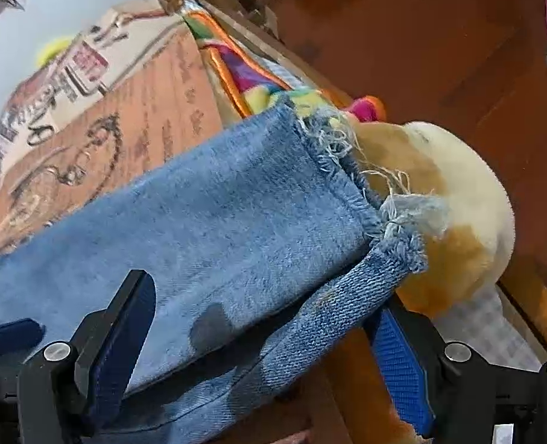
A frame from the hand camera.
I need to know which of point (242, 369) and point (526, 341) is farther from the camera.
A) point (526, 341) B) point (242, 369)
A) point (526, 341)

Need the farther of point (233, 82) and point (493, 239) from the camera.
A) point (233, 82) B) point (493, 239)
A) point (233, 82)

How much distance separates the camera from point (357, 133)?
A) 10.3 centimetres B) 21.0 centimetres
B) 21.0 centimetres

